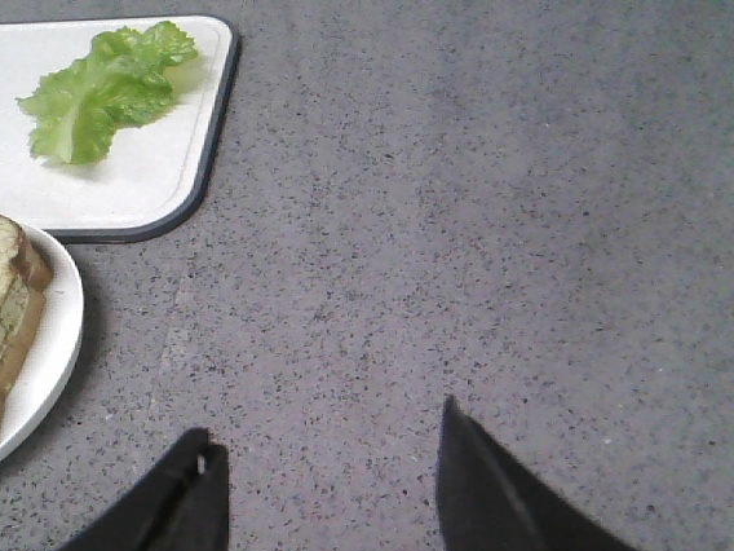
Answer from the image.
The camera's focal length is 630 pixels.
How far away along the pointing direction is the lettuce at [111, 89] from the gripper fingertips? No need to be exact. Looks like 0.38m.
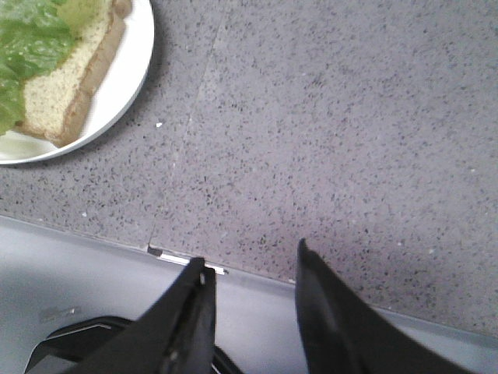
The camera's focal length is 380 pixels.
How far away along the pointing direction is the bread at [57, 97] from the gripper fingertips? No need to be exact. Looks like 0.16m.
